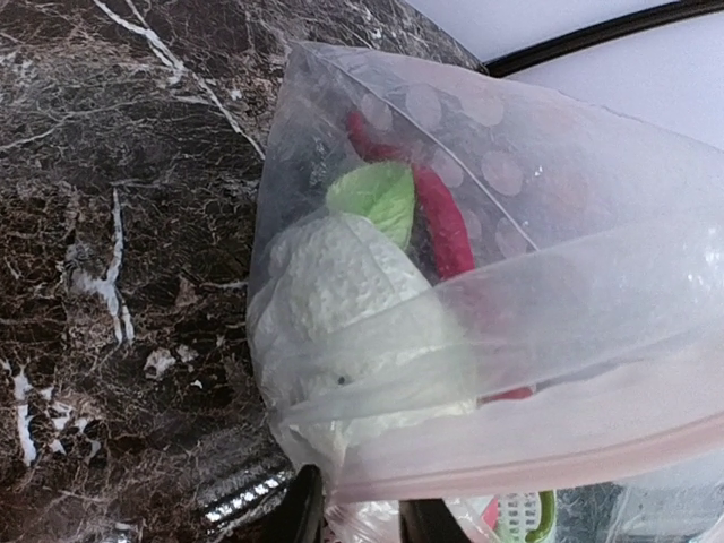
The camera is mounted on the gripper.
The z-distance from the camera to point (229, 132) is 208 millimeters.
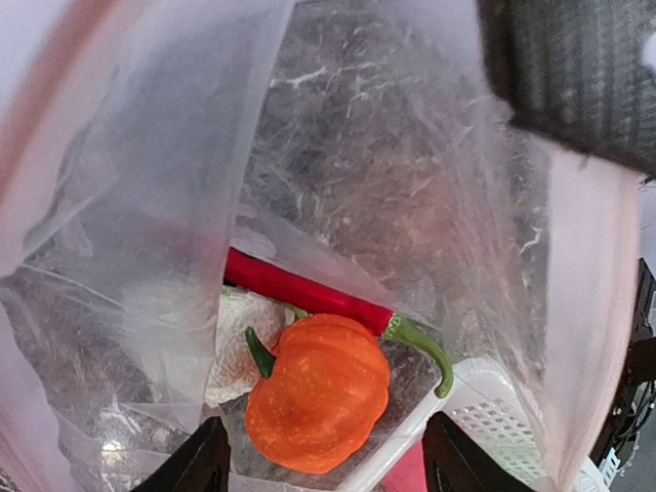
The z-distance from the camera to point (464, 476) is 63 millimeters.
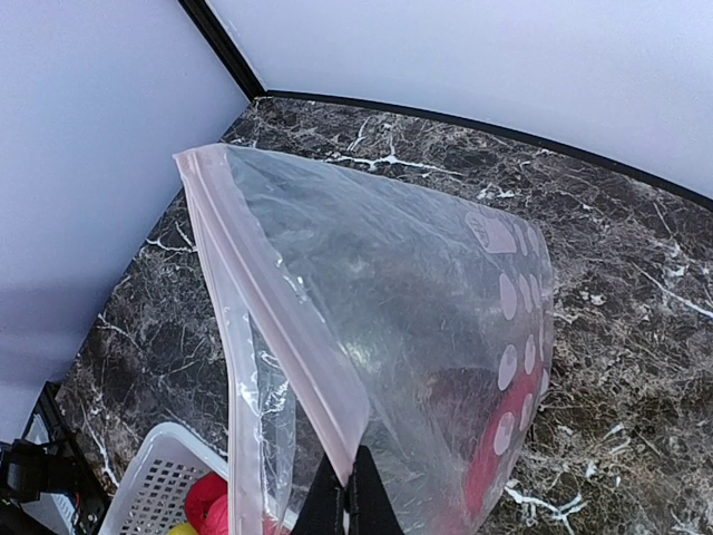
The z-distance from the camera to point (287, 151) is 571 millimeters.
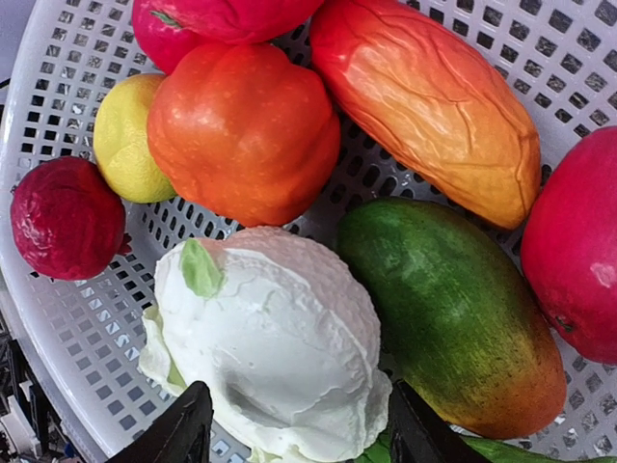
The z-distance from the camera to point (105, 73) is 160 millimeters.
